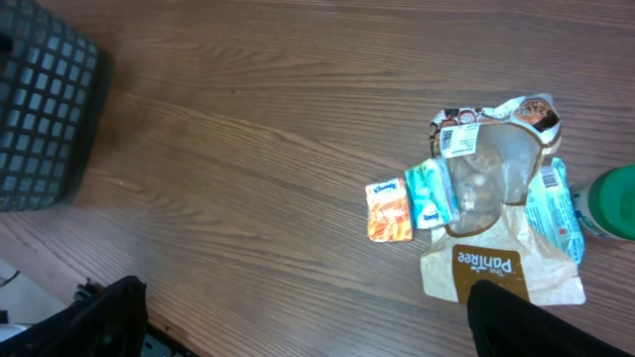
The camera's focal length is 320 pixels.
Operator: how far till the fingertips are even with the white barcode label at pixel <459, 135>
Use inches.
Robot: About 11.0 in.
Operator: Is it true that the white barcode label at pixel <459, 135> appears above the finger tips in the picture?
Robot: Yes.
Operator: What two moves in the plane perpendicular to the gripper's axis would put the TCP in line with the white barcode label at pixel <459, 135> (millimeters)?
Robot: Go 162 mm right and 36 mm down.
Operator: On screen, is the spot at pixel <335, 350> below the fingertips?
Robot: Yes.
